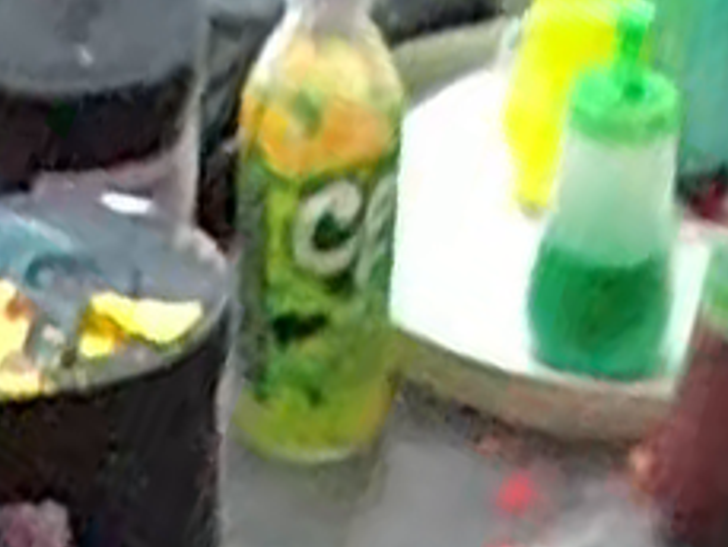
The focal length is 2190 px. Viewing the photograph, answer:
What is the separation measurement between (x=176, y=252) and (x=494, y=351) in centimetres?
50.8

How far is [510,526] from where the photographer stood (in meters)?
0.817

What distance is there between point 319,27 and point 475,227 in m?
0.350

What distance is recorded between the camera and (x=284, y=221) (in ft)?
2.605

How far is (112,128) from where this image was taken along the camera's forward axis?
0.782 metres

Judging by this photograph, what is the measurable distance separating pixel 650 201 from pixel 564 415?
0.090 metres

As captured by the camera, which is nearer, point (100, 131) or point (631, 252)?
point (100, 131)

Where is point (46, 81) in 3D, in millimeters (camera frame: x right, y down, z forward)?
(-110, -67, 779)

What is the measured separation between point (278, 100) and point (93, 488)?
195 mm

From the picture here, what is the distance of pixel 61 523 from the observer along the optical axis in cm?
64.5

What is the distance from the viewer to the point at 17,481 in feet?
2.110

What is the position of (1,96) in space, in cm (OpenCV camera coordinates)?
(-12.7, -6.2, 78.7)

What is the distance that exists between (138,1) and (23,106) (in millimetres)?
58

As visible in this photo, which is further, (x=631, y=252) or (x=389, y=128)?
(x=631, y=252)

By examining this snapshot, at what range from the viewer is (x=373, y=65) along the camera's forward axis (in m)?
0.785

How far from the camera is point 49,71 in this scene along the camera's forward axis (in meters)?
0.780

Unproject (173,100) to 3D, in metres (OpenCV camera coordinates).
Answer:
(-0.069, -0.063, 0.810)

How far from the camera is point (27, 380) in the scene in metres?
0.616

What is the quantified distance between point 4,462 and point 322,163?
183mm

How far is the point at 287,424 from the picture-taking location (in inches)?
32.93
